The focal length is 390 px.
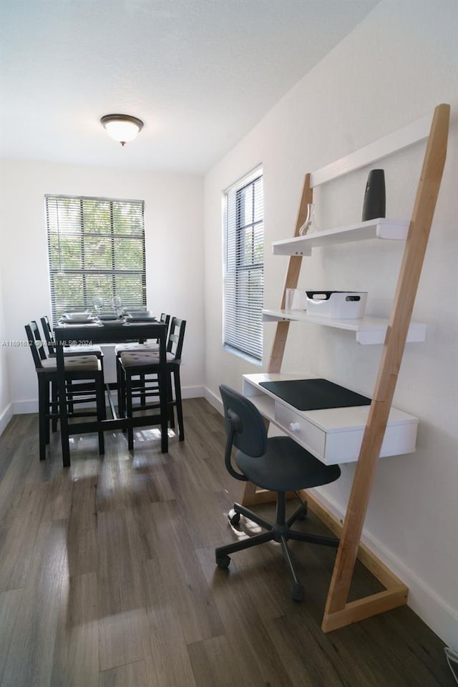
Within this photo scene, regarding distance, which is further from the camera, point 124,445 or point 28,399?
point 28,399

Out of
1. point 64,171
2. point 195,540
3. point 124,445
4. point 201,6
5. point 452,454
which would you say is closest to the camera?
point 452,454

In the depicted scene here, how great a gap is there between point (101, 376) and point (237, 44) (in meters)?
2.41

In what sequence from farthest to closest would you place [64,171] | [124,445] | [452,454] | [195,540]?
1. [64,171]
2. [124,445]
3. [195,540]
4. [452,454]

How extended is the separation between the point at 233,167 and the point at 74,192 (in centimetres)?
178

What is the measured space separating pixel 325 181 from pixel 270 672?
216 cm

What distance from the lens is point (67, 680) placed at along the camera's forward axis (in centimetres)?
137

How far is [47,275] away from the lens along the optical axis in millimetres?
4203

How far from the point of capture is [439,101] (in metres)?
1.49

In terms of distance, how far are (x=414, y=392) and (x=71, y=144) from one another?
3.50 m

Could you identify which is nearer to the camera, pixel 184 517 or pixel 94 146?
pixel 184 517

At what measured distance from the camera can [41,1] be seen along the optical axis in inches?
68.7

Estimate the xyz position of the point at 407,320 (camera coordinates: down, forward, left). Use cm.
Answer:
(-8, 145, -66)

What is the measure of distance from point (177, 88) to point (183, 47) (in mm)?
441

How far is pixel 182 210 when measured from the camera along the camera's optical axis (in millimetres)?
4613

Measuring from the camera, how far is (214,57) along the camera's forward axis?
2.18m

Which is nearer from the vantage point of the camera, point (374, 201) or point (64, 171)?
point (374, 201)

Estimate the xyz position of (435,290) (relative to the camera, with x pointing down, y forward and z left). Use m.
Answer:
(-0.21, 1.53, -0.80)

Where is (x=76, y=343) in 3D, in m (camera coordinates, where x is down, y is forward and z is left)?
(0.00, 4.02, 1.56)

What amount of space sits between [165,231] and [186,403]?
6.64 ft

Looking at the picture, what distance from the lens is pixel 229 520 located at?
2.29 metres

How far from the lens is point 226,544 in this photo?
2092 millimetres

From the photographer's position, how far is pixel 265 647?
1.50 meters
